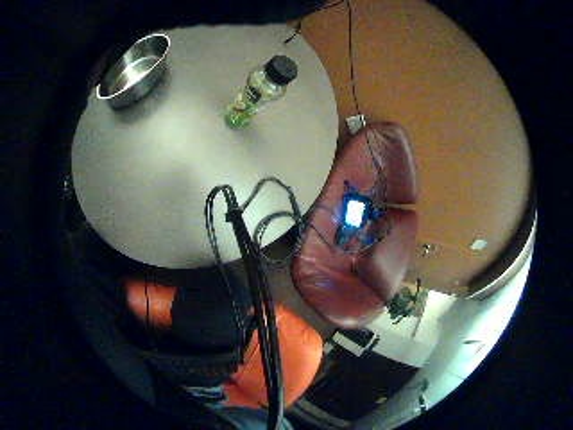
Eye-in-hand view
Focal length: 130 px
**How much further away from here is pixel [376, 131] than pixel [307, 194]?
A: 10.6 cm
B: 22.0 cm**
A

**how far apart pixel [289, 99] and pixel [290, 199]
A: 58.0 cm
B: 34.6 cm**
B

**how far pixel [196, 158] from pixel [307, 194]
A: 15.7 cm
B: 50.4 cm
C: 34.2 cm
D: 23.2 cm**
C

**How far away from the viewer does pixel [298, 133] sit?
A: 88.9 cm
B: 41.4 cm**
B

**Estimate the distance between the camera and pixel [196, 158].
A: 25.0 cm
B: 39.6 cm**
A

**Give me the depth of pixel [307, 199].
A: 45.7 cm
B: 96.0 cm**
A

**How far is pixel [289, 99] from where the picture was taken?
A: 71.3 cm
B: 38.2 cm**
B

**How far from the camera would you say pixel [290, 199] is?
A: 24.3 cm
B: 69.0 cm
C: 40.9 cm**
C

